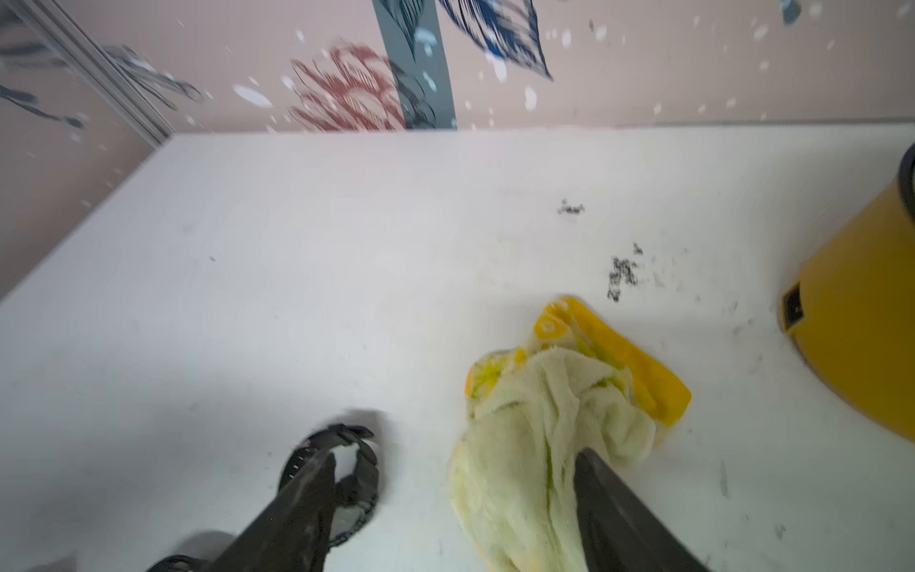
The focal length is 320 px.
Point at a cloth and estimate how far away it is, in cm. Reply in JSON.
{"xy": [573, 392], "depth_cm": 19.3}
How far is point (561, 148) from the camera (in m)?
0.419
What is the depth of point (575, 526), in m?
0.166
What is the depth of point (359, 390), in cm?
29.7
